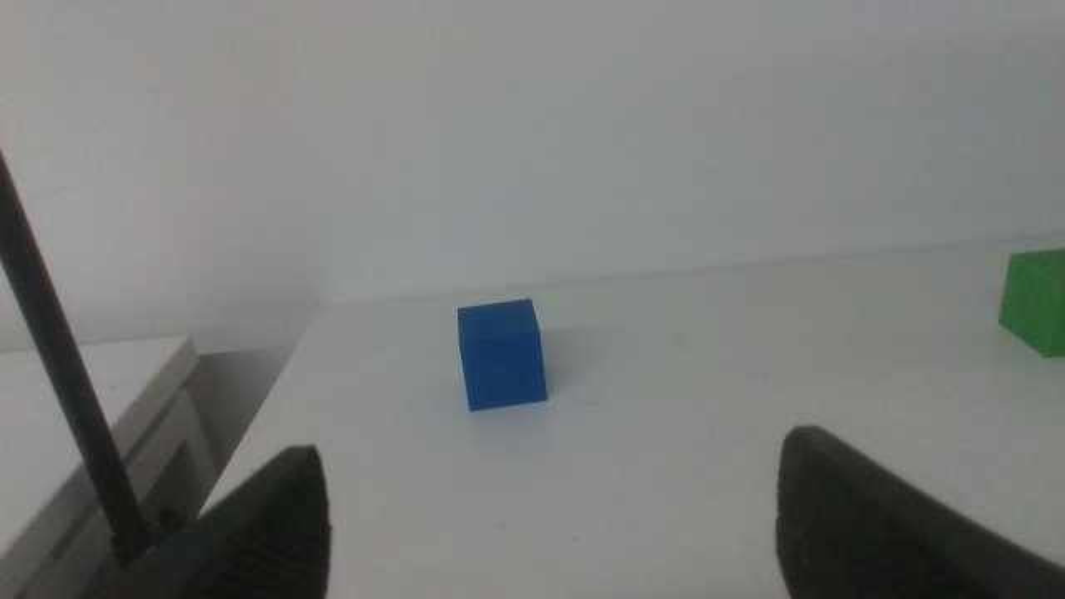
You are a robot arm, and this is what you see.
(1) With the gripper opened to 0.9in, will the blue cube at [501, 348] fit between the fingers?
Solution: No.
